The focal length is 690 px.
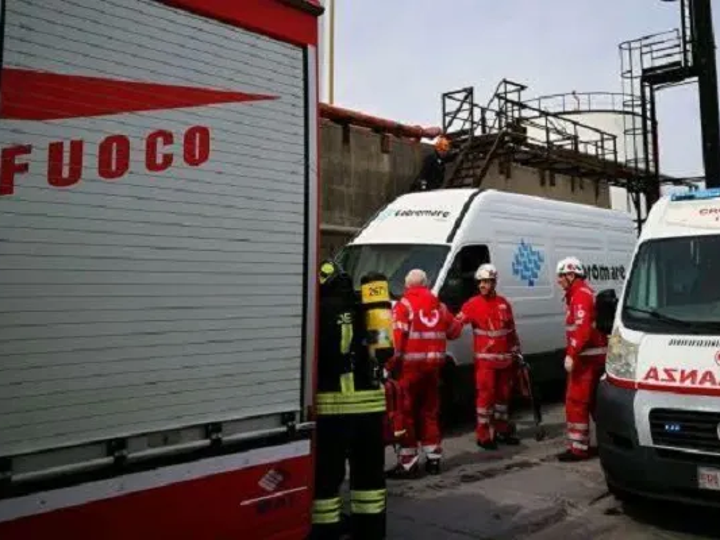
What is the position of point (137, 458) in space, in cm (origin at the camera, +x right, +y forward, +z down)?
(-88, 272, 75)

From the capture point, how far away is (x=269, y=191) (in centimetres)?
332

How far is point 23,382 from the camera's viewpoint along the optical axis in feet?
7.87

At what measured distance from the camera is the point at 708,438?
4302mm

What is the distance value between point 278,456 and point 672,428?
8.71ft

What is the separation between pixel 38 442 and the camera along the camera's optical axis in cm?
244

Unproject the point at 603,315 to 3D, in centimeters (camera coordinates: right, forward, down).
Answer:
(199, 565, 37)

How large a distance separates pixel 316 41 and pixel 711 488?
3.55 m

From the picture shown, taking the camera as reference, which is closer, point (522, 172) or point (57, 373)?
point (57, 373)

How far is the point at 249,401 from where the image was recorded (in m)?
3.18

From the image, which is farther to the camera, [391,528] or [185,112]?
[391,528]

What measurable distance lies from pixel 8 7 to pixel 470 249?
20.8ft

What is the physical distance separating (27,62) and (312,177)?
1466 millimetres

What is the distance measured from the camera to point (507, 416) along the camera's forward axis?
7458 millimetres

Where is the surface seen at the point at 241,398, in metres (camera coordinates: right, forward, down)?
(-0.54, 3.14, 0.59)

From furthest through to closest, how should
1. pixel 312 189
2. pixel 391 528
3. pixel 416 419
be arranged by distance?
pixel 416 419
pixel 391 528
pixel 312 189

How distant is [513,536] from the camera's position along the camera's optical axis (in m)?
4.68

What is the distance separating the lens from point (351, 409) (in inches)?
161

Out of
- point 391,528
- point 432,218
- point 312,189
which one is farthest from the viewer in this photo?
point 432,218

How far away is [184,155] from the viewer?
295cm

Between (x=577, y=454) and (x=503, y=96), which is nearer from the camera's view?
(x=577, y=454)

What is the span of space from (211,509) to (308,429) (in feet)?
2.19

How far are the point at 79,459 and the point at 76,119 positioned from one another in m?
1.28
